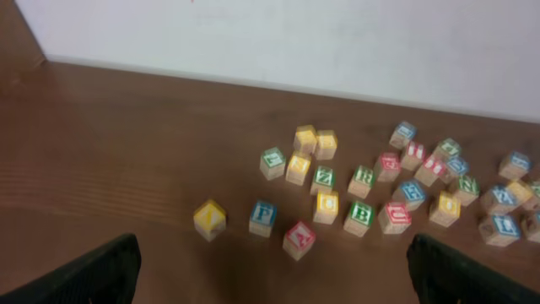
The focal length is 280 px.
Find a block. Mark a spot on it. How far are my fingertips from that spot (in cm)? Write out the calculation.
Where the fingertips would meet: at (269, 249), depth ≈ 9.5 cm
Block: at (208, 216), depth ≈ 35.5 cm
Forward = object depth - fingertip depth = 35.5 - 9.5 = 26.0 cm
Right of the fingertips ≈ -8.1 cm
Down from the fingertips ≈ 4.9 cm
Total distance = √(forward² + right² + down²) = √(26.0² + (-8.1)² + 4.9²) = 27.7 cm
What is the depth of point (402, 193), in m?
0.412
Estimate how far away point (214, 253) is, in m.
0.354
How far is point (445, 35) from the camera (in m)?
0.501
